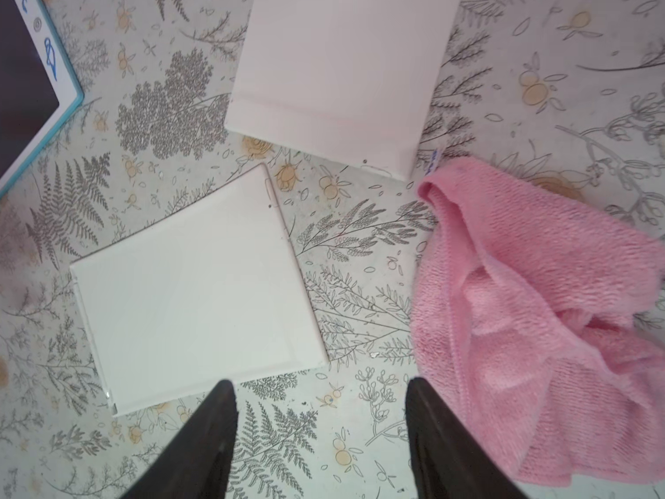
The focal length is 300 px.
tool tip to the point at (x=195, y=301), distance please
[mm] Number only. 186
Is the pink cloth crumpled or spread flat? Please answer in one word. Crumpled
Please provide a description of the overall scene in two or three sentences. Two plain white rectangular items and a pink cloth lie on a surface with a printed pattern of leaves and bees. Part of a dark panel with a blue and white border is visible in the upper left corner. Two dark gripper fingers extend into view from the bottom edge.
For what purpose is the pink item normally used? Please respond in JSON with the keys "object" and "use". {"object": "pink cloth", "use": "wiping or drying"}
